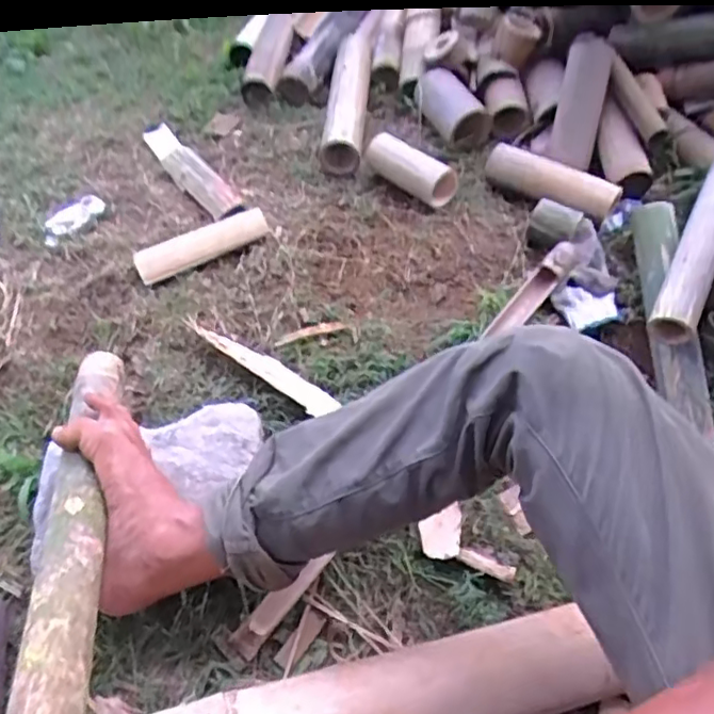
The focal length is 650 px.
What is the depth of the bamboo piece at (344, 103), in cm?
117.7
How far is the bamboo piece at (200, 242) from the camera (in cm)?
95.8
